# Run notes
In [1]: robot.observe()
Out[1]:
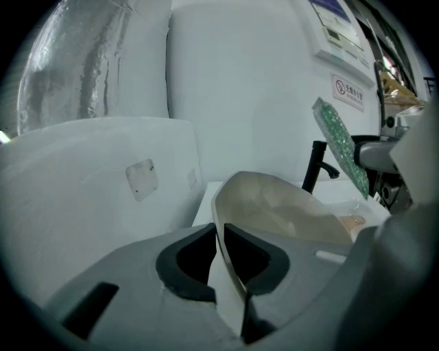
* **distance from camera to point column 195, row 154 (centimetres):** 36
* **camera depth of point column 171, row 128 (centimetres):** 23
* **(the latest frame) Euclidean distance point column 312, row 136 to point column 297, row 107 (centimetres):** 13
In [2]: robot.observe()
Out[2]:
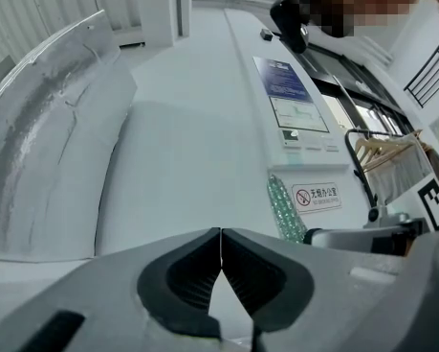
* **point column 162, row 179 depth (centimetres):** 48
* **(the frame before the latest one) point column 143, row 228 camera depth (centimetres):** 14
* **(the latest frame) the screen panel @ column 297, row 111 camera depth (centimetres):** 63
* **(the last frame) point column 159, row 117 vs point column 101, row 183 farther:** point column 159, row 117
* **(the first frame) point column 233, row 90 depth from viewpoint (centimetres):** 29
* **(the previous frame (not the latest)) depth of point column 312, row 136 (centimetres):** 31
